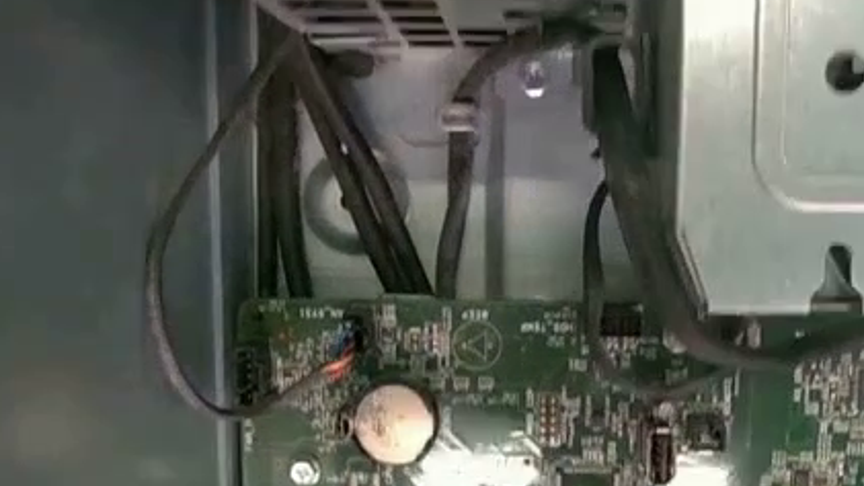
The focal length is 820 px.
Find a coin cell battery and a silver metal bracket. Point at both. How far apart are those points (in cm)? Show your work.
Coin cell battery: at (395, 421), depth ≈ 20.3 cm
Silver metal bracket: at (848, 37), depth ≈ 12.0 cm
Offset in the image plane ≈ 10.8 cm
Depth offset = 20.3 - 12.0 = 8.3 cm
Distance = sqrt(offset in the image plane^2 + depth offset^2) = sqrt(10.8^2 + 8.3^2) = 13.6 cm
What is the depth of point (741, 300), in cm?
12.3
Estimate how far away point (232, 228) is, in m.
0.206
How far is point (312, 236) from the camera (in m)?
0.221
